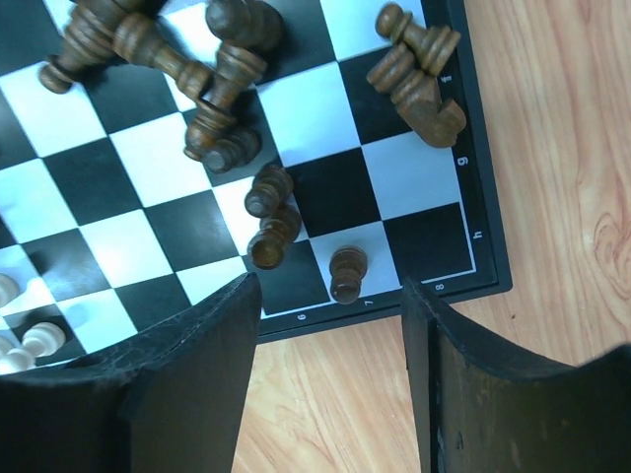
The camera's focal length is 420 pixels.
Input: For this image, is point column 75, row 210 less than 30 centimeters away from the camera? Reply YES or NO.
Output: YES
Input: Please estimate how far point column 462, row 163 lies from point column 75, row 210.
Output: 16.3 centimeters
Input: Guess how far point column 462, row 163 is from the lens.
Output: 15.9 centimeters
